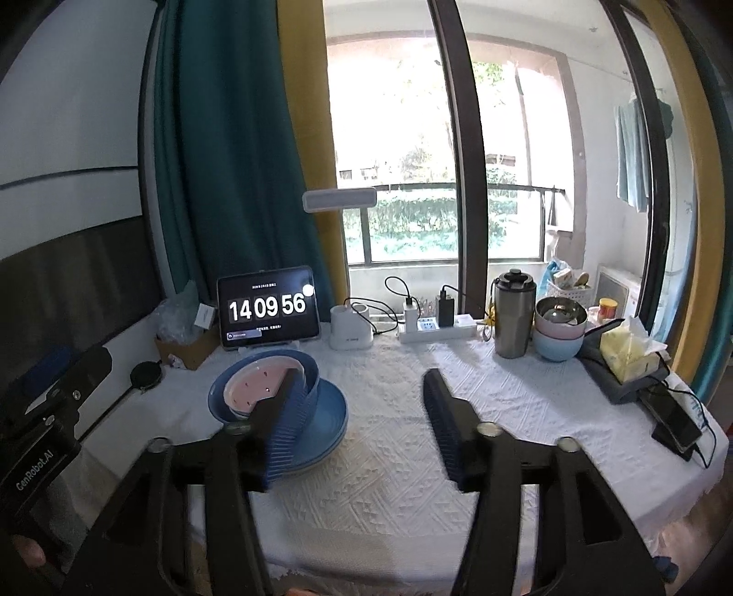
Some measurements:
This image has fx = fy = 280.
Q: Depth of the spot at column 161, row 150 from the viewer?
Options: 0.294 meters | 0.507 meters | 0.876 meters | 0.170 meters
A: 0.507 meters
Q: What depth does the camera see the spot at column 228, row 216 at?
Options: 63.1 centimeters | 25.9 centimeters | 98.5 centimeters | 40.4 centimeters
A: 63.1 centimeters
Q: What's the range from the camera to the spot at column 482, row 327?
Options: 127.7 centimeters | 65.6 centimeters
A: 65.6 centimeters
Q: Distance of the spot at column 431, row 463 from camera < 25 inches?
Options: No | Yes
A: Yes
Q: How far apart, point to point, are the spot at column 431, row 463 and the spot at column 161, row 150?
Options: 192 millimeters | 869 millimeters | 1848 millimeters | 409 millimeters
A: 869 millimeters
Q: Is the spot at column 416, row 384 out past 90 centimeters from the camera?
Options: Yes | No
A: No
